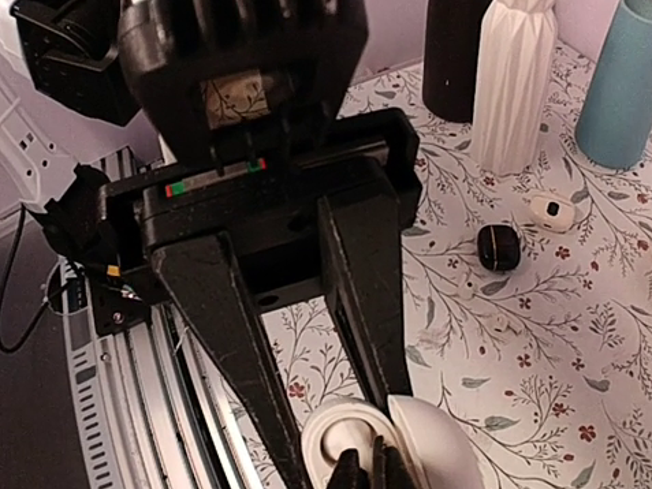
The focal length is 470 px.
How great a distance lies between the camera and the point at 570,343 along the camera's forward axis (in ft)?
1.318

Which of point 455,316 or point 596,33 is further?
point 596,33

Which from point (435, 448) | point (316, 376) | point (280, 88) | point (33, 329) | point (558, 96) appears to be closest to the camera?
point (280, 88)

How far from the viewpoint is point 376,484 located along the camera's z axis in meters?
0.082

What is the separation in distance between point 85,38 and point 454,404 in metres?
0.388

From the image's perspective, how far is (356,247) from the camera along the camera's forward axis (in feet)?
0.391

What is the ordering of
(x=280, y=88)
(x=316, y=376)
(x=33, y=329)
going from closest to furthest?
(x=280, y=88)
(x=316, y=376)
(x=33, y=329)

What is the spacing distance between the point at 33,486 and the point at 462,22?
70.0cm

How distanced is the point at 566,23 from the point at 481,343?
59.8 centimetres

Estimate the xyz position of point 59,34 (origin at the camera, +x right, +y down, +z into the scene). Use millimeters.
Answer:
(-123, -93, 175)

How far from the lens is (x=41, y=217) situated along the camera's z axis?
0.410 metres

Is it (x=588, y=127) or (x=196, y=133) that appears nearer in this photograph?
(x=196, y=133)

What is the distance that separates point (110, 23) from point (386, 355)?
0.186 metres

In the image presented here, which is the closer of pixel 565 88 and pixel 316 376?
pixel 316 376

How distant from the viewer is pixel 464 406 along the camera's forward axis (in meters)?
0.389

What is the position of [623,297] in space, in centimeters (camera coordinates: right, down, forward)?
(31.0, 5.8, 41.7)

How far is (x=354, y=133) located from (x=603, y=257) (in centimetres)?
43.1

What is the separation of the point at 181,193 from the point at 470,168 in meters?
0.483

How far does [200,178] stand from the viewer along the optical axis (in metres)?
0.126

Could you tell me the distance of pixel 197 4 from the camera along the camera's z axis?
5.1 centimetres

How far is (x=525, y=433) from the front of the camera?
0.363 m

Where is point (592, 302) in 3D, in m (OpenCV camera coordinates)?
(0.271, 0.062, 0.421)

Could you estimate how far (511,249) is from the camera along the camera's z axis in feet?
1.482
